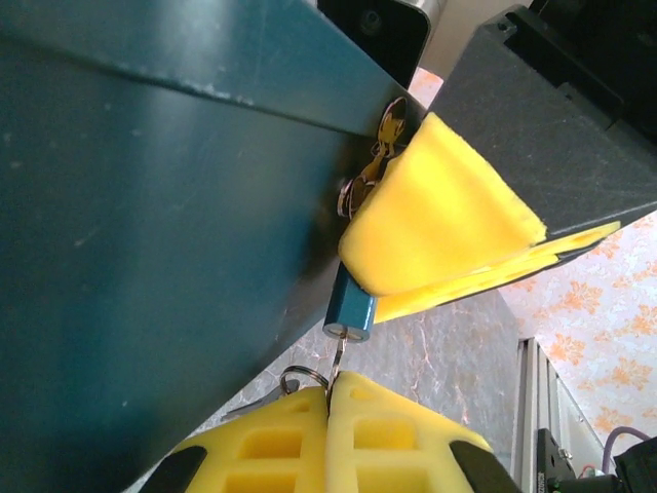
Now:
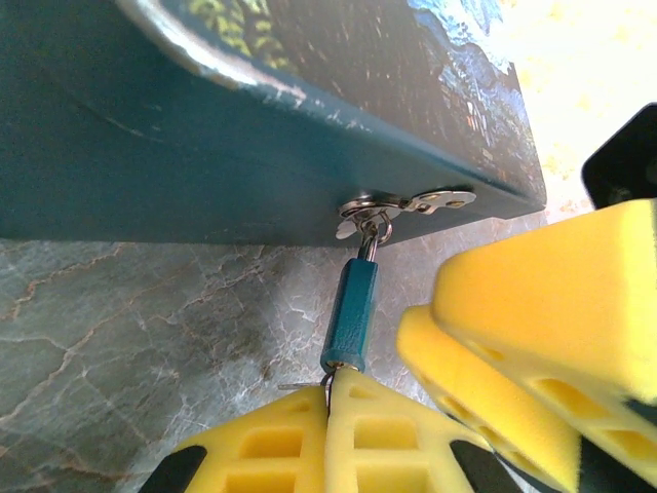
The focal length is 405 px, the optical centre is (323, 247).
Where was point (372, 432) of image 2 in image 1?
moved
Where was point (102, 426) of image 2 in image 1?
out of view
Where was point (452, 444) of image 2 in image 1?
on the gripper
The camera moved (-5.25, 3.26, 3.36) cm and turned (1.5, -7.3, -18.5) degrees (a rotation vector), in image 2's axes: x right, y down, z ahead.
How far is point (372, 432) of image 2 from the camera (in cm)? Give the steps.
In image 1: it moved, so can't triangulate
Estimated depth ≈ 7.2 cm
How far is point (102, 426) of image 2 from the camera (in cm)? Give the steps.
In image 1: out of view, so can't triangulate
Estimated depth ≈ 8.8 cm
